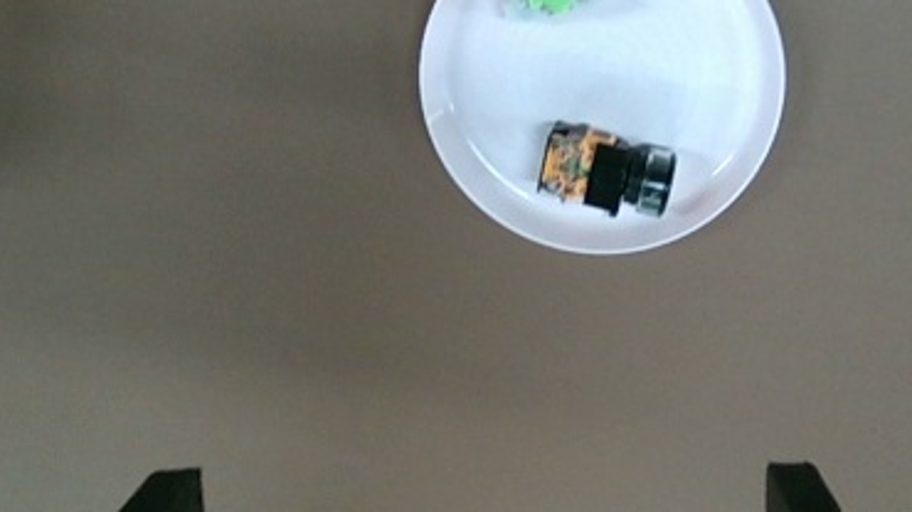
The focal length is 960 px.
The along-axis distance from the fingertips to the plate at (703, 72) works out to 326 millimetres.
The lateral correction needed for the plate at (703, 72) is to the right.
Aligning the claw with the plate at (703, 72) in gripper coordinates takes 92 millimetres right and 55 millimetres up.
